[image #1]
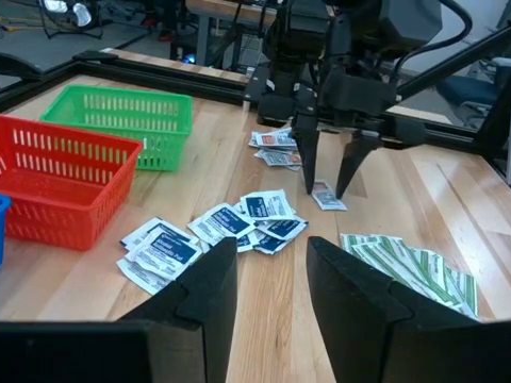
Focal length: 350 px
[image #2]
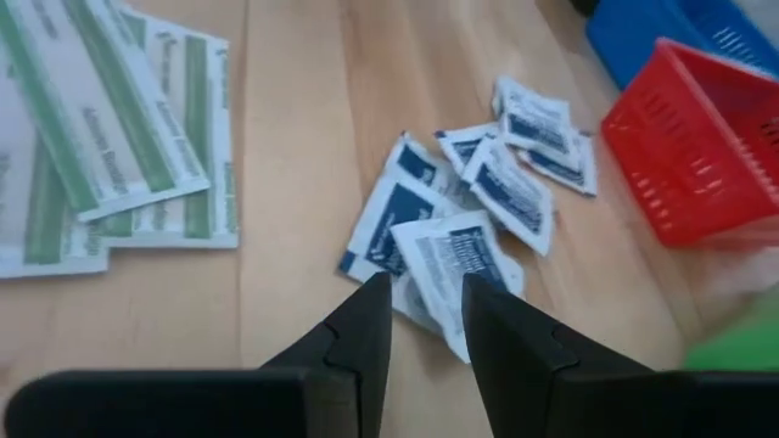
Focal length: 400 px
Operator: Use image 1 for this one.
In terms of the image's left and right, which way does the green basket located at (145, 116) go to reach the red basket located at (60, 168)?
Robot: Left
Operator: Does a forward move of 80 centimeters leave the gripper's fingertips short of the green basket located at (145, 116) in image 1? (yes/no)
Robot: No
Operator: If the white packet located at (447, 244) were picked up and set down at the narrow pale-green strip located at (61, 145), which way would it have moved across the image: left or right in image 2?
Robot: Left
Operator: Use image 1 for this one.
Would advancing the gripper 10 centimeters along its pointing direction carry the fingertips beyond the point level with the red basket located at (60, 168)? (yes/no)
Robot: No
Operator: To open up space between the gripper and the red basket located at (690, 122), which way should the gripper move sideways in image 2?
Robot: Left
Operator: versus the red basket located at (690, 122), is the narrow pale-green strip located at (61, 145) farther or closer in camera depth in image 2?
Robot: Closer
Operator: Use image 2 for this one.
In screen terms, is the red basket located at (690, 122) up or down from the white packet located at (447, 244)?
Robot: Up
